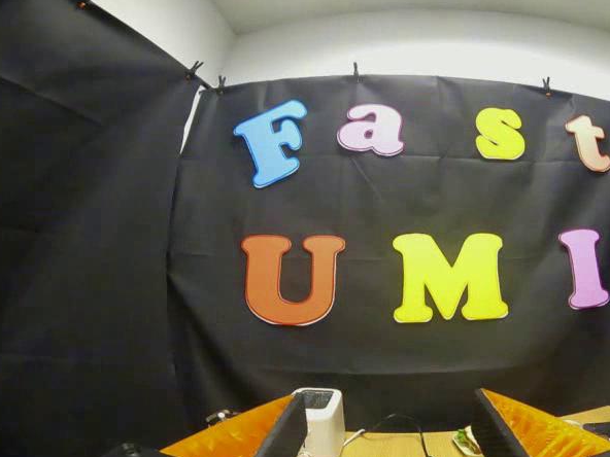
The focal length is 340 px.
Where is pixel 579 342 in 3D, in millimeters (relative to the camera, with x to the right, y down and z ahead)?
(818, 395, 685)

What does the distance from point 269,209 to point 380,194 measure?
36.0 centimetres

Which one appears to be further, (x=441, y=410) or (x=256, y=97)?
(x=256, y=97)

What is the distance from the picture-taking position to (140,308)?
866 mm

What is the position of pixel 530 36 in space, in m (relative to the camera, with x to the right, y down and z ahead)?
(1.337, -1.537, 1.452)

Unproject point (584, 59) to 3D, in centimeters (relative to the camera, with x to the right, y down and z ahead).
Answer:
(166.7, -136.5, 128.3)

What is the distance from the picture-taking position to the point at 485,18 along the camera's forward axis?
1660 millimetres

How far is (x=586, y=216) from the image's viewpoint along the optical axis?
31.43 inches

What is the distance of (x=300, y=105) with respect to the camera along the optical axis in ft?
3.912

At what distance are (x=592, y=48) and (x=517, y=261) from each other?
6.866ft

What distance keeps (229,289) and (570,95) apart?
62.03 inches

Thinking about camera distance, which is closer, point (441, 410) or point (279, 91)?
point (441, 410)

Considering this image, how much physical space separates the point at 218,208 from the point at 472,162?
861mm

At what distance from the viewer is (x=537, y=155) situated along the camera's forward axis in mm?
921

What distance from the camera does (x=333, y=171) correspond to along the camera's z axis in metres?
1.072

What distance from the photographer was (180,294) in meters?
0.995

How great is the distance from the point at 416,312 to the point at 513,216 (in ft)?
1.533

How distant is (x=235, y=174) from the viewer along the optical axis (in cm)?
112.9

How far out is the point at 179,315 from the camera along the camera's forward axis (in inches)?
38.31

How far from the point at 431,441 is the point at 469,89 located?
1.390 m

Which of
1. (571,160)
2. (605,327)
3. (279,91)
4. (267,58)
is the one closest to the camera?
(605,327)

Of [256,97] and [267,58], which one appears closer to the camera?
[256,97]

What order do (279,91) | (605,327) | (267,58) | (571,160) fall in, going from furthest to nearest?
(267,58) → (279,91) → (571,160) → (605,327)
